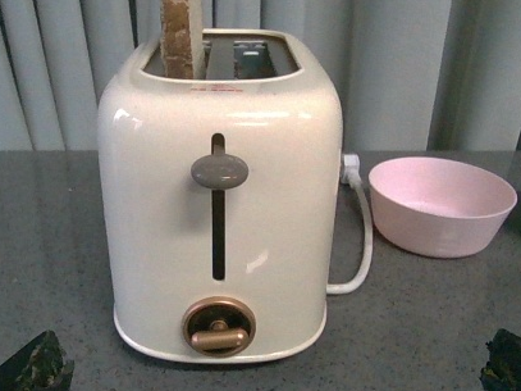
The along-axis distance from the fingertips to the toaster located at (218, 204) works out to 13.2 cm.
To be in line with the toaster located at (218, 204), the fingertips should slide 1.0 cm to the left.
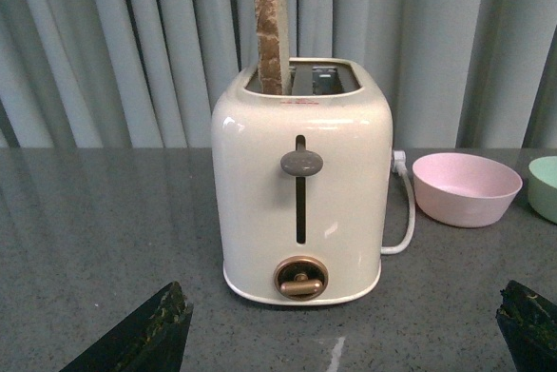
The along-axis distance from the fingertips to the cream toaster located at (301, 184) works out to 13.2 cm.
To be in line with the cream toaster located at (301, 184), the fingertips should slide 0.9 cm to the left.
